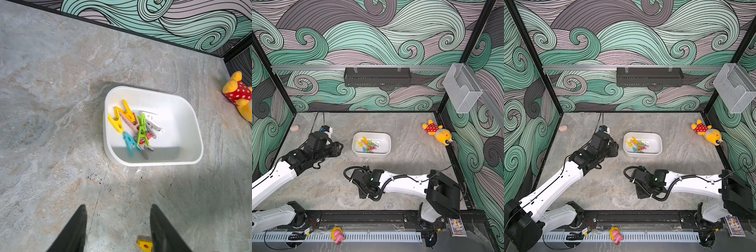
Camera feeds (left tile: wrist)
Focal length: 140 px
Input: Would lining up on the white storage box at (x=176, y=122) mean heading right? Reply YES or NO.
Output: YES.
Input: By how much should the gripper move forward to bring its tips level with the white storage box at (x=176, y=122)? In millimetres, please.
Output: Approx. 322 mm.
